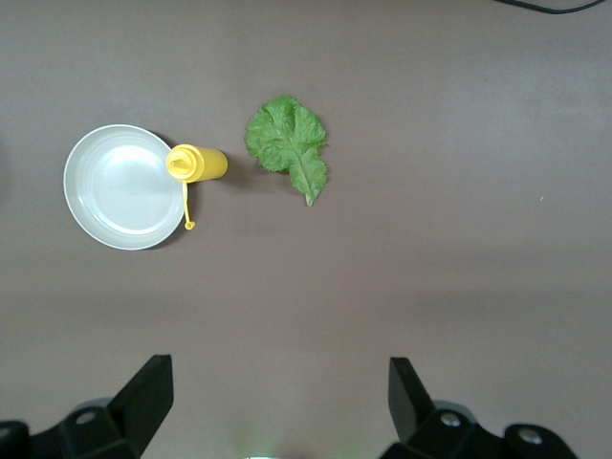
the green lettuce leaf span across (mm): 141
